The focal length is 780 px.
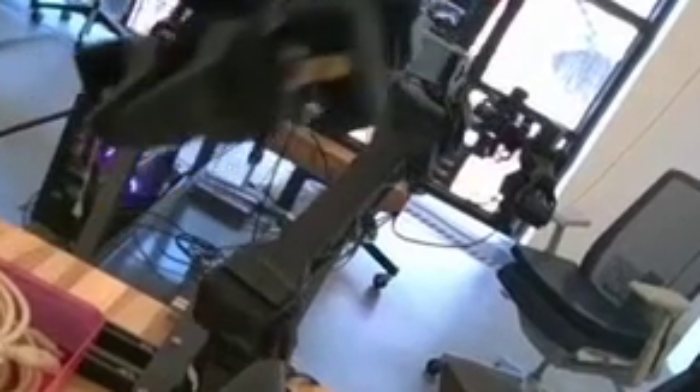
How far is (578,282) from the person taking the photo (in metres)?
2.968

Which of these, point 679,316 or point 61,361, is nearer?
point 61,361

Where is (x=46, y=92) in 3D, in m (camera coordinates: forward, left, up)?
(3.790, 1.493, 0.505)

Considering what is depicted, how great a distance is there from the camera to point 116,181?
210.1 cm

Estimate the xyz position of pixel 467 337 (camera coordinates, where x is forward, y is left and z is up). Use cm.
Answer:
(351.5, -52.6, -64.5)

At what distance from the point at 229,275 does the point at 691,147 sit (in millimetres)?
4144

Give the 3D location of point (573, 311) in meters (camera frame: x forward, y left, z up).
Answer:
(2.745, -0.774, -0.407)

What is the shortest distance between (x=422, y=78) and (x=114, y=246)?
6.002ft

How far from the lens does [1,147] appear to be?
9.927ft

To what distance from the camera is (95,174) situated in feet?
8.100

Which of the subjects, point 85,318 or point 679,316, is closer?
point 85,318

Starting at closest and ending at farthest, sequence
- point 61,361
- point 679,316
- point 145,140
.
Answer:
point 145,140, point 61,361, point 679,316

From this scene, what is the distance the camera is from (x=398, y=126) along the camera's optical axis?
71.8 centimetres

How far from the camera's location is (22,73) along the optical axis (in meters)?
3.879

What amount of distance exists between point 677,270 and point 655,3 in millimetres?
2213

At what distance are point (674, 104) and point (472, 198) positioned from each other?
252.1 centimetres

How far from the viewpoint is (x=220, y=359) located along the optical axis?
0.671 metres

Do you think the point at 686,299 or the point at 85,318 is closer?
the point at 85,318

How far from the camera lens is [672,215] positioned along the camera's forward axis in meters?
2.959

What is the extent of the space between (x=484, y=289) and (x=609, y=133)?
110.1cm

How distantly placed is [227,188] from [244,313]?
2.551 metres

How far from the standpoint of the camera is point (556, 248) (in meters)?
3.212

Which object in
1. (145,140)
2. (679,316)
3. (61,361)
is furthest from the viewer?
(679,316)
